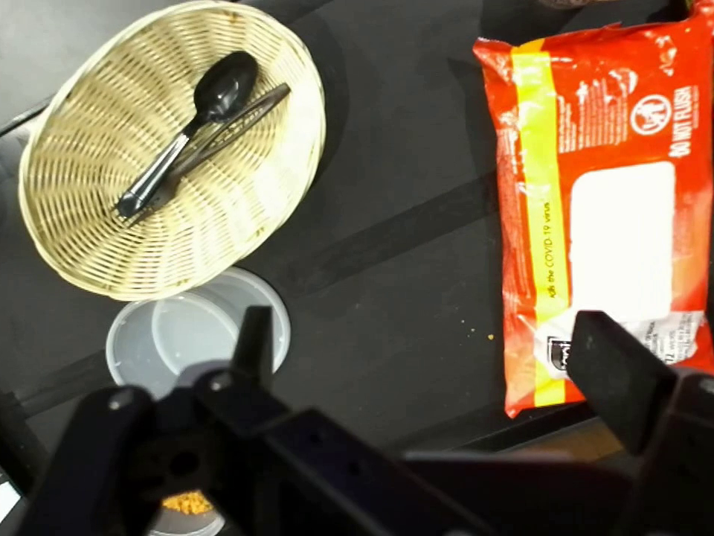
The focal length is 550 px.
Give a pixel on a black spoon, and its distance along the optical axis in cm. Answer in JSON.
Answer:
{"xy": [226, 85], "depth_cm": 36.6}

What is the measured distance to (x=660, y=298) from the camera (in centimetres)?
40.4

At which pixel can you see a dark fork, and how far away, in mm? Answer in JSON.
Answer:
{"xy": [219, 141], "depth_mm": 385}

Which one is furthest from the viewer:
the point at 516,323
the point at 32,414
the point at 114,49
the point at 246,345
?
the point at 32,414

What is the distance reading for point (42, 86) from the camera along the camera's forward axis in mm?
400

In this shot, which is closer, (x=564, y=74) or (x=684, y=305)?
(x=564, y=74)

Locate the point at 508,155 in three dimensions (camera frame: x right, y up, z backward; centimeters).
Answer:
(10.1, 7.5, -37.4)

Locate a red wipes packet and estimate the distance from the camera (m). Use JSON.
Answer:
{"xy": [613, 224], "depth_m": 0.383}

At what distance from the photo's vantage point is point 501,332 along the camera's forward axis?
1.548ft

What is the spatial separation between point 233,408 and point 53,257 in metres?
0.331

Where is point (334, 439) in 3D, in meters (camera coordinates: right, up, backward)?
(-0.004, -0.028, -0.089)

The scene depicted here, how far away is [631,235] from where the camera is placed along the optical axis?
0.386 meters

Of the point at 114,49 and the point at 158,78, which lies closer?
the point at 114,49

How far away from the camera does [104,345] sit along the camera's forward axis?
47.5cm

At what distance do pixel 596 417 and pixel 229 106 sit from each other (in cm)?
40.5

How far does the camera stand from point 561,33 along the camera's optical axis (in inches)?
15.31

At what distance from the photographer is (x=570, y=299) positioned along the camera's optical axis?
1.322 ft

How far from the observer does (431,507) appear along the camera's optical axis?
73mm

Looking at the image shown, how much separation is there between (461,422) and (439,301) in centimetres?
12.4

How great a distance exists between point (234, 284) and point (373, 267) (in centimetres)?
11.7
